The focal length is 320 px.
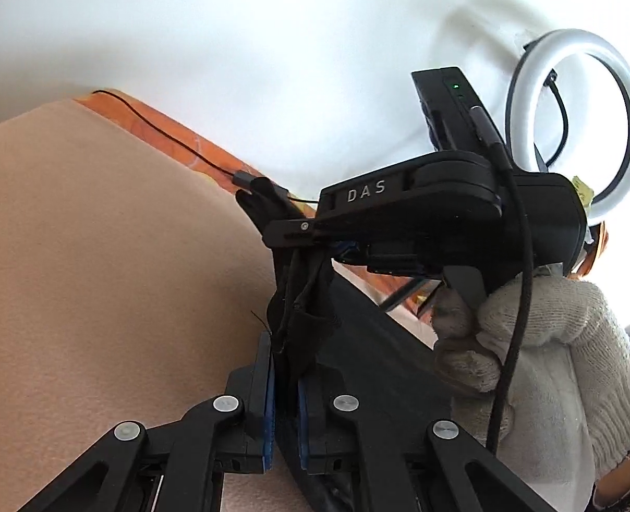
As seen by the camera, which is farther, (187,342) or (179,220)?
(179,220)

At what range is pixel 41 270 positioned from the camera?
6.03 inches

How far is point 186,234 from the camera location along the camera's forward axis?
0.852 feet

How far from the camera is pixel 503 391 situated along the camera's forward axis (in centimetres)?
9.3

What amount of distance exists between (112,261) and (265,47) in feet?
0.92

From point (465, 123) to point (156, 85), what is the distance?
1.230ft

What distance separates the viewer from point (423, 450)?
6.3 cm

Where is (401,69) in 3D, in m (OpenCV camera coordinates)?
(0.103, -0.211, 0.314)

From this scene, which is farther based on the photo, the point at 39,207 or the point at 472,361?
the point at 39,207

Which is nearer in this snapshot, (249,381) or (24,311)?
(249,381)

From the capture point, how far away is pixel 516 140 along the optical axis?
0.26 metres

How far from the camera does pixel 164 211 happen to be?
0.26 meters

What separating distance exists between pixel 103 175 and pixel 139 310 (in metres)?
0.14

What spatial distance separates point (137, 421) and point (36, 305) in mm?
94

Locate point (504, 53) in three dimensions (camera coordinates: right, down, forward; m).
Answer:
(0.234, -0.240, 0.282)

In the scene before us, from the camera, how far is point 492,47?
281 millimetres

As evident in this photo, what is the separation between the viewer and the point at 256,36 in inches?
11.82

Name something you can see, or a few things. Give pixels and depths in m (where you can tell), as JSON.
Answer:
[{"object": "blanket", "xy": [57, 276], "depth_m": 0.160}, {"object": "ring light", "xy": [579, 120]}, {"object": "pants", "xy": [375, 360]}]
